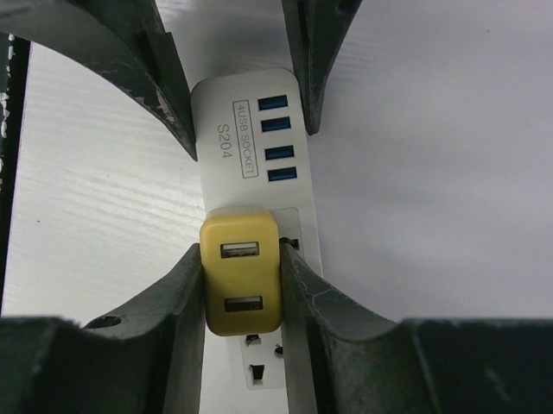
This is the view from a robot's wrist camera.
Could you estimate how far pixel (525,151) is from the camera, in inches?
Estimated at 7.5 inches.
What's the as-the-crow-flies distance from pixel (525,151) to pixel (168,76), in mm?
Looks like 172 millimeters.
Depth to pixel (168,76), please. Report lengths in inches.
About 5.4 inches.
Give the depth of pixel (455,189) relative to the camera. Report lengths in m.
Pixel (455,189) sits about 0.195 meters away.
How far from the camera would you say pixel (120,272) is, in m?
I'd estimate 0.205 meters.
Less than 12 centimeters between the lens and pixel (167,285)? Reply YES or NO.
YES
